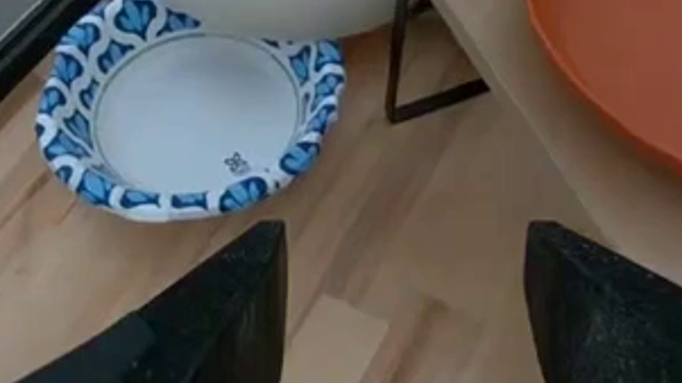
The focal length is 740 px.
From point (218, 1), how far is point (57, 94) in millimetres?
111

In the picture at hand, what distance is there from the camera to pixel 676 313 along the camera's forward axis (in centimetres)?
7.6

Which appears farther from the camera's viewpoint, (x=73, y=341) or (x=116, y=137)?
(x=116, y=137)

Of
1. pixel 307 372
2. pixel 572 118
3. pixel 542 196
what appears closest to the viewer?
pixel 572 118

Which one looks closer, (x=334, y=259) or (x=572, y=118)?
(x=572, y=118)

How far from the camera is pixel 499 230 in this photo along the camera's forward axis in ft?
1.431

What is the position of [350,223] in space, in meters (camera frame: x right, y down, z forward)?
(0.006, 0.018, 0.437)

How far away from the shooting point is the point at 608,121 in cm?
26.4

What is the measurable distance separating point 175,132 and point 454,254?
0.189m

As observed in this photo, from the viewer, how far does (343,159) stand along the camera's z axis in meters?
0.460

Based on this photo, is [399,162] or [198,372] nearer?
[198,372]

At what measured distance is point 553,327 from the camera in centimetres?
9.6

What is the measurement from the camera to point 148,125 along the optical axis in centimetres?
46.5

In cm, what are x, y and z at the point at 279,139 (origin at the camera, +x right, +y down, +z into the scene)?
(-3.8, -3.3, 46.1)

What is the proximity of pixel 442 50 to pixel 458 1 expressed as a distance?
17.9 cm

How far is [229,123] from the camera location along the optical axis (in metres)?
0.469

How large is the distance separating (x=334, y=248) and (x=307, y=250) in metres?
0.016

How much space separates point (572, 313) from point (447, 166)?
372mm

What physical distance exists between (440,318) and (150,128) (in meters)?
0.214

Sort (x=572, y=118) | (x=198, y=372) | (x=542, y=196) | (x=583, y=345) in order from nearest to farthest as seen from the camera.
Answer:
(x=198, y=372), (x=583, y=345), (x=572, y=118), (x=542, y=196)

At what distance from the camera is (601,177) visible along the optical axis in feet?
0.914

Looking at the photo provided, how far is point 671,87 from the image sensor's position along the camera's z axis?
29.2cm

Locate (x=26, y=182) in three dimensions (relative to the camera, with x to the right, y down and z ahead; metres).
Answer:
(-0.192, -0.006, 0.450)
